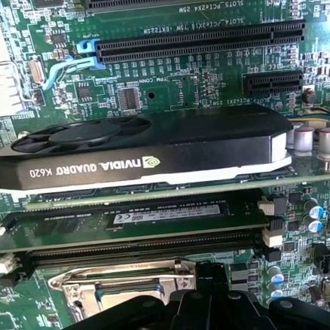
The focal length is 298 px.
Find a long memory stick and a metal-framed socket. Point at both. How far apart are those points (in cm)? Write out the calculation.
Long memory stick: at (133, 218), depth ≈ 15.0 cm
Metal-framed socket: at (80, 280), depth ≈ 18.3 cm
Gap across the image ≈ 5.8 cm
Depth gap = 18.3 − 15.0 = 3.3 cm
Straight-line distance = √(gap across the image² + depth gap²) = √(5.8² + 3.3²) = 6.7 cm
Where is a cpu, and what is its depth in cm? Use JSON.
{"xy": [130, 289], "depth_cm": 18.6}
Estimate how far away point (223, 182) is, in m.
0.09
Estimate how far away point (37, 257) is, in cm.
17.7
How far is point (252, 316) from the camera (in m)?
0.09
